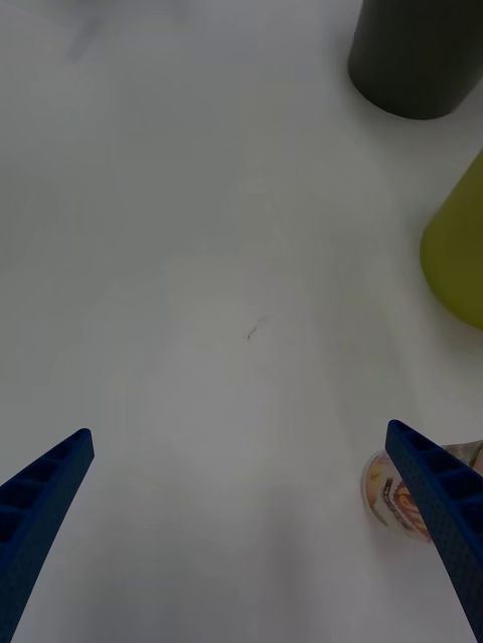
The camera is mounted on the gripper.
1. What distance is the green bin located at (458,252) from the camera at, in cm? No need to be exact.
Roughly 34 cm
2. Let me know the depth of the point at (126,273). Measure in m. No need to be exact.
Roughly 0.35 m
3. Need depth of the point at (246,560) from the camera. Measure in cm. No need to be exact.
Roughly 28 cm
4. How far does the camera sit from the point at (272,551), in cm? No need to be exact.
Roughly 29 cm
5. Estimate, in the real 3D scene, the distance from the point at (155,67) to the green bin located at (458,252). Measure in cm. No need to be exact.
Roughly 38 cm
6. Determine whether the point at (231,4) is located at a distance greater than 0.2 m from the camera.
Yep
